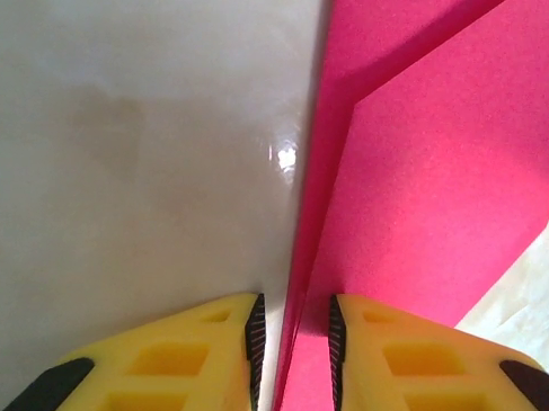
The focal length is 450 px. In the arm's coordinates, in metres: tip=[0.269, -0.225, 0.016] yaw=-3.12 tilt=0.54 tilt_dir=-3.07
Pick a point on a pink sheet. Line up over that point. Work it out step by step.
Pink sheet: pixel (465, 140)
Where the gripper would land: (289, 304)
Offset right in the image ≈ 0.044 m
Offset up in the image ≈ 0.031 m
Image right, in the arm's axes = (cos(yaw), sin(yaw)) = (cos(-3.12), sin(-3.12)) = (-1.000, -0.022)
Image up, in the arm's axes = (-sin(yaw), cos(yaw)) = (0.022, -1.000)
Move = offset right · image right + offset up · image up = 0.044 · (-1.000, -0.022) + 0.031 · (0.022, -1.000) = (-0.043, -0.032) m
New position = tip + move = (0.269, -0.225) + (-0.043, -0.032) = (0.226, -0.257) m
Length of the move = √((-0.043)² + (-0.032)²) = 0.054 m
Lined up before the move (within 0.02 m)? 0.054 ≥ 0.02, so no
